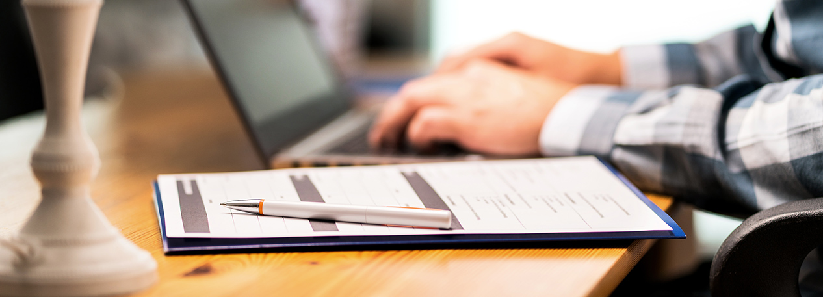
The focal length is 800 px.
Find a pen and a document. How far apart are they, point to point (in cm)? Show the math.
Pen: pixel (346, 212), depth ≈ 44.6 cm
Document: pixel (420, 185), depth ≈ 51.8 cm
Gap across the image ≈ 4.3 cm
Depth gap = 51.8 - 44.6 = 7.2 cm
Distance = √(gap across the image² + depth gap²) = √(4.3² + 7.2²) = 8.4 cm
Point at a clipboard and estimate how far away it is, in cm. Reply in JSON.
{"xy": [408, 234], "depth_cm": 43.7}
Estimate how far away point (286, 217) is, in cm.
45.5
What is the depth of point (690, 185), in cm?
53.8
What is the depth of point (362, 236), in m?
0.436
